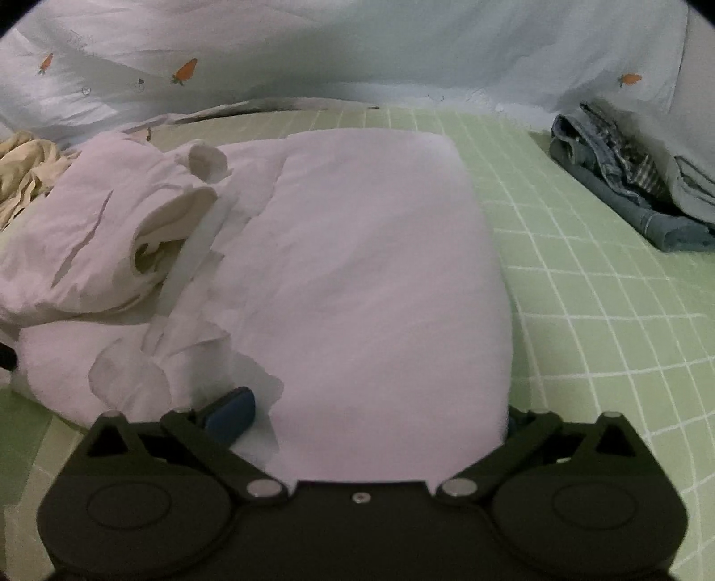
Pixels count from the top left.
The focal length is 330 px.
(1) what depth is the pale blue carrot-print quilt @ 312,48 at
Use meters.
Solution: 0.414 m
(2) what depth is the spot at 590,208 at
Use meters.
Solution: 0.308 m
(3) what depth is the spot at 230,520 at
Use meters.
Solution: 0.044 m
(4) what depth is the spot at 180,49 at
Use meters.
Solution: 0.374 m
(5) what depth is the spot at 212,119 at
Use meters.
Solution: 0.483 m
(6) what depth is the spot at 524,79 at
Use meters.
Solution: 0.459 m
